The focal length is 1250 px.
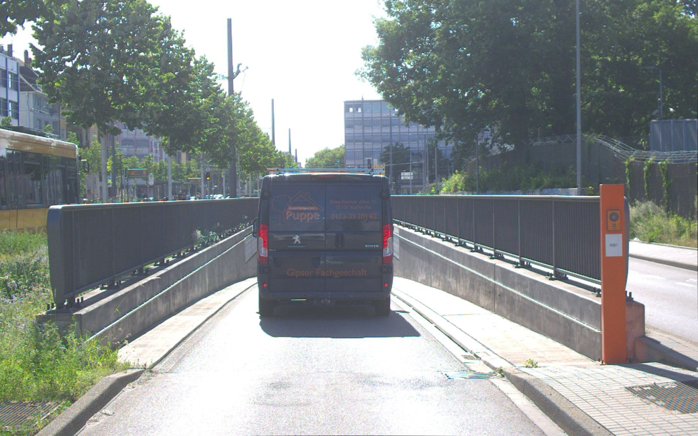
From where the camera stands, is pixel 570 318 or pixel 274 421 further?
pixel 570 318

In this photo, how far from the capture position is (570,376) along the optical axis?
35.3 ft

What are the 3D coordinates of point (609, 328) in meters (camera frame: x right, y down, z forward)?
(2.49, 1.08, 11.77)

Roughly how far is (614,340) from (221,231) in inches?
750

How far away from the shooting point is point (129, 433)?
8571mm

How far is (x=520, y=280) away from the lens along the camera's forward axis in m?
17.1

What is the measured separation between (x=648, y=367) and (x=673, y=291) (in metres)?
9.40

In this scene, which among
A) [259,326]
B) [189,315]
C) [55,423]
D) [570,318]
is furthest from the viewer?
[189,315]

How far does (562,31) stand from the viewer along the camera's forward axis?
67.2 m

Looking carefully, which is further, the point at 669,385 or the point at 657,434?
the point at 669,385

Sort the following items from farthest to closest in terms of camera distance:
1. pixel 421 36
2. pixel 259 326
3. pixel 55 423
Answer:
pixel 421 36
pixel 259 326
pixel 55 423

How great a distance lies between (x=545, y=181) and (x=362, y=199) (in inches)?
1516

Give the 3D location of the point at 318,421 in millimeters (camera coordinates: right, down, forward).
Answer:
(-205, 1507, 9071)

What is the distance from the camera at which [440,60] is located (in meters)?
73.2

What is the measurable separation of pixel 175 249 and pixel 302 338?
4978 millimetres

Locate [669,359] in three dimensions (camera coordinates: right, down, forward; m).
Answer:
(2.83, 1.27, 10.93)

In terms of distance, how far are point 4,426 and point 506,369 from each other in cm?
556

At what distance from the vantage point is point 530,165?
228 ft

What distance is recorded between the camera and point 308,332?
1661cm

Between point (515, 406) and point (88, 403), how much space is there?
3.30m

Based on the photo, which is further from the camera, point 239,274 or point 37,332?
point 239,274

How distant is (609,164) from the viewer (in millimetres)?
49627

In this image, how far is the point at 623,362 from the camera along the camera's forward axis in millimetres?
11199
